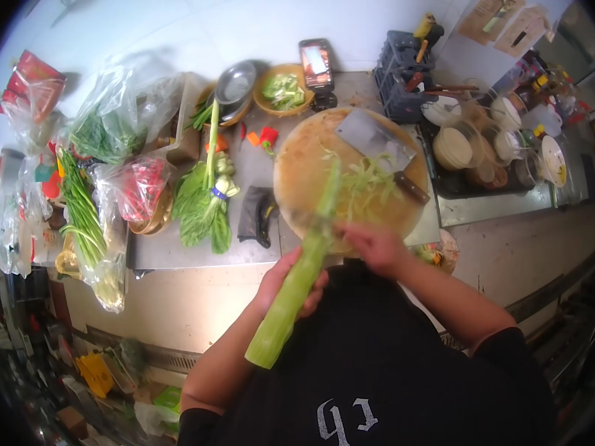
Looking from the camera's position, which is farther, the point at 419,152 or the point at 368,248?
the point at 419,152

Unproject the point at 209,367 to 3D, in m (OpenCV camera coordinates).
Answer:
(-0.139, 0.225, 0.284)

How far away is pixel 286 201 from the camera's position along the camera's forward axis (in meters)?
0.599

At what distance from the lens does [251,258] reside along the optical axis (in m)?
0.617

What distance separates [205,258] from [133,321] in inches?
58.29

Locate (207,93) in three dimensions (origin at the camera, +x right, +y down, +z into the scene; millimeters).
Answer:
(-294, -416, 612)

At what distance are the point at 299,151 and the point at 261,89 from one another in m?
0.235

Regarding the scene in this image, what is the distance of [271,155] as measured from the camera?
62.9 cm

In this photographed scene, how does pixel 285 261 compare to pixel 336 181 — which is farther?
pixel 336 181

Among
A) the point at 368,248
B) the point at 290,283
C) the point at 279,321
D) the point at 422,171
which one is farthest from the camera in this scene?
the point at 422,171

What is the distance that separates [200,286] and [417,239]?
1.371 m

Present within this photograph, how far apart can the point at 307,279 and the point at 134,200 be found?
509 mm

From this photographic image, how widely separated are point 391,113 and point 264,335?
65.2 centimetres

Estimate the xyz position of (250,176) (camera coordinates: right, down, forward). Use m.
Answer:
(-0.136, -0.133, 0.638)

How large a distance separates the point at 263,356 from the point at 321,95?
697mm

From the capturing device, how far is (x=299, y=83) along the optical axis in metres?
0.617

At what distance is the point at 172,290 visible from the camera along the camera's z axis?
1439 mm

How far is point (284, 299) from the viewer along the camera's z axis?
0.945 feet

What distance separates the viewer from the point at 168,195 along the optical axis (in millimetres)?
588

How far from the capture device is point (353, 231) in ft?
1.196

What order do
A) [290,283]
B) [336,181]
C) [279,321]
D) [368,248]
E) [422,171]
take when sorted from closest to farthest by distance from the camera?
[279,321] < [290,283] < [368,248] < [336,181] < [422,171]

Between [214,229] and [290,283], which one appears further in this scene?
[214,229]

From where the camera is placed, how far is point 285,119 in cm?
64.1
